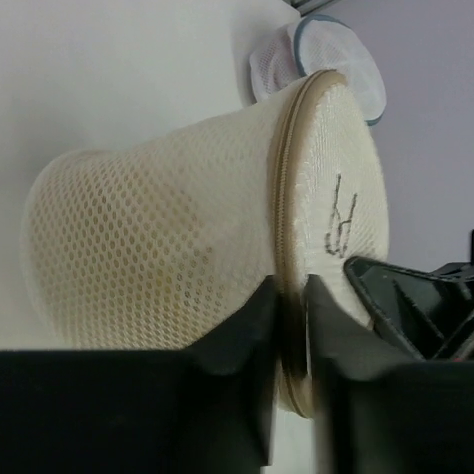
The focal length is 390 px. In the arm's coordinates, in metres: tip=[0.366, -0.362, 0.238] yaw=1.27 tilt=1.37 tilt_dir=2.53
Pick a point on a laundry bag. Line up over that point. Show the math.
Laundry bag: pixel (316, 43)
Spot straight below the gripper: (33, 320)
Gap right in the picture ≈ 0.213 m
Gap up in the picture ≈ 0.356 m
Picture right, in the arm's axes = (cos(yaw), sin(yaw)) = (cos(1.27), sin(1.27)) = (0.296, 0.955)
Picture up, in the arm's axes = (-sin(yaw), cos(yaw)) = (-0.955, 0.296)
Move = gap right · picture right + gap up · picture up = 0.213 · (0.296, 0.955) + 0.356 · (-0.955, 0.296) = (-0.277, 0.309) m
Goal = tip + move = (0.366, -0.362) + (-0.277, 0.309) = (0.089, -0.053) m
Length of the move = √((-0.277)² + 0.309²) = 0.415 m
Lined up to begin with (within 0.02 m)? 0.415 ≥ 0.02, so no
